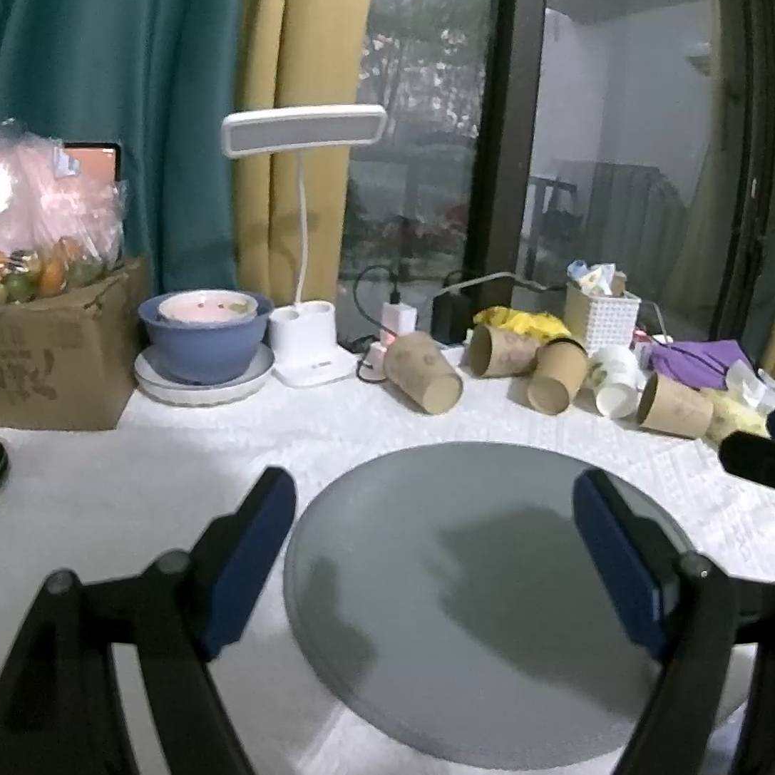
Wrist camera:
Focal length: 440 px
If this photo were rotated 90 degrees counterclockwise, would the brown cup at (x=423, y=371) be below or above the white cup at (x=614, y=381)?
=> Below.
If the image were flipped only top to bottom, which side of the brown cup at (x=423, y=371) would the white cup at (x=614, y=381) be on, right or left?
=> Right.
